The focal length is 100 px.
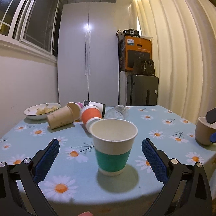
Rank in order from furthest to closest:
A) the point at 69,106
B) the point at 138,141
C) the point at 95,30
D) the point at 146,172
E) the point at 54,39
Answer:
1. the point at 95,30
2. the point at 54,39
3. the point at 69,106
4. the point at 138,141
5. the point at 146,172

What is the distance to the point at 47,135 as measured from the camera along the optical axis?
0.920 ft

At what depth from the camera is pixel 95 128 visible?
16.6 cm

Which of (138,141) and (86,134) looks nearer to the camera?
(138,141)

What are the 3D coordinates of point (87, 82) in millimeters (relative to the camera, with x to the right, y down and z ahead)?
(-331, -409, 1593)

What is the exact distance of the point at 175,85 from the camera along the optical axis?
38.89 inches

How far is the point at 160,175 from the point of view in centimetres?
6.4

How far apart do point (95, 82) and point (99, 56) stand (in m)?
0.442

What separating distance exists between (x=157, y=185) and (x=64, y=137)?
10.69 inches

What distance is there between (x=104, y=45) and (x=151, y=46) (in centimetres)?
74.9

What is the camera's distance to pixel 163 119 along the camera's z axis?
16.07 inches

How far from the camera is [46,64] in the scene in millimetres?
1104

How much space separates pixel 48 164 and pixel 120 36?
5.763 ft

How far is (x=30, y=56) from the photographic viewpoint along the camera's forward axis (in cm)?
69.1

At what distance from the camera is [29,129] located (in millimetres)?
297

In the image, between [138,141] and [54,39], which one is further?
[54,39]

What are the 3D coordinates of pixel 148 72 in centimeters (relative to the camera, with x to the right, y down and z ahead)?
(52.1, -45.1, 118.9)
